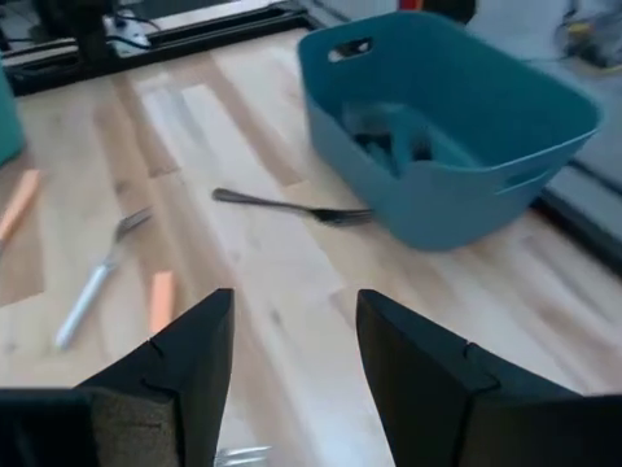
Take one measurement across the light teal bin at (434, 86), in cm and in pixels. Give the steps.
True size ~ 20.7 cm
Edge pixels: (354, 191), (485, 44)
Size in pixels = sqrt((485 - 354)**2 + (191 - 44)**2) = 197 px
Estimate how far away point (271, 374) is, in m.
0.335
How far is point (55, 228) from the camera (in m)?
0.455
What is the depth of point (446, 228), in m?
0.372
